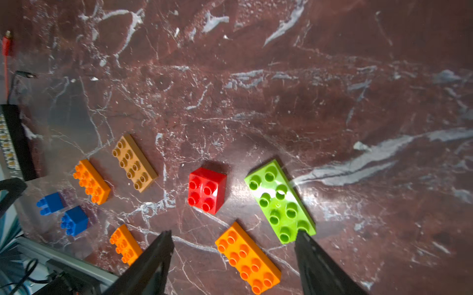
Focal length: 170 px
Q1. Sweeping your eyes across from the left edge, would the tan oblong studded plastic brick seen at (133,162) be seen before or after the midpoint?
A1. before

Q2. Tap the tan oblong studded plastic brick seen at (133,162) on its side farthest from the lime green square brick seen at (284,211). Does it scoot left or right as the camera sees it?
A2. right

